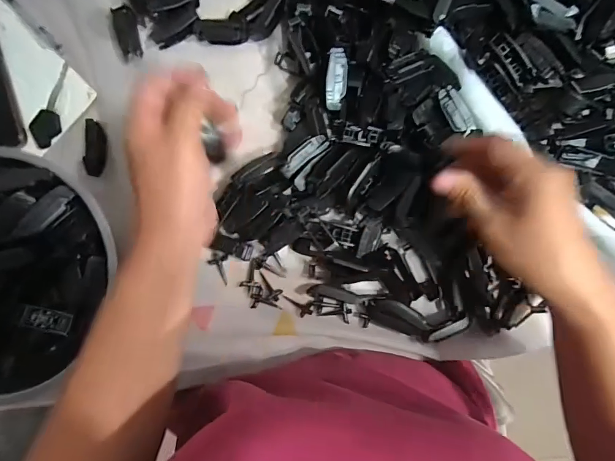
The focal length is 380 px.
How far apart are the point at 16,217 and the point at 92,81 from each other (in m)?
0.146

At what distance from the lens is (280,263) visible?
14.15 inches

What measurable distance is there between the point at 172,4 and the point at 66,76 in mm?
123

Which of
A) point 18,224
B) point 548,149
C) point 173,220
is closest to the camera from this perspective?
point 173,220

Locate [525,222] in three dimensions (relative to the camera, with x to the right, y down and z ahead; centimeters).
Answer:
(13.3, -0.5, 22.7)

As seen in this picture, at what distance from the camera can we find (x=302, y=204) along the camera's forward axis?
13.39 inches

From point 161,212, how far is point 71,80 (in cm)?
22.5

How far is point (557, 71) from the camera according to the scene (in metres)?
0.317

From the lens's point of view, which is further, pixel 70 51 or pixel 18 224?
pixel 70 51

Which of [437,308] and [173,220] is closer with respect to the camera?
[173,220]

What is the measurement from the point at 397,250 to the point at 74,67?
1.151ft

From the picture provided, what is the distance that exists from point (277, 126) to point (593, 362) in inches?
12.21

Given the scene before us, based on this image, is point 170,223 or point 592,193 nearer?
point 170,223

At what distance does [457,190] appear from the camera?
0.253 metres

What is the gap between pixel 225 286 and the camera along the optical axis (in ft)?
1.157

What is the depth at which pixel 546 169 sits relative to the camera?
8.72 inches

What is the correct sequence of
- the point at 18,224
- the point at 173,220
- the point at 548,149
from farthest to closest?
the point at 548,149, the point at 18,224, the point at 173,220

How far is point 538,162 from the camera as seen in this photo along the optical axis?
0.733 ft

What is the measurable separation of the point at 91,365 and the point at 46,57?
0.966 ft

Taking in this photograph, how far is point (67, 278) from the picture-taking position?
0.307 m

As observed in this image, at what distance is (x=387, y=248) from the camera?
34.8cm

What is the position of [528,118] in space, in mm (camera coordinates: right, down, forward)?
(204, -103, 344)

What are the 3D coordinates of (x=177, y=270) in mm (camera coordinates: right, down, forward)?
(-86, 27, 251)
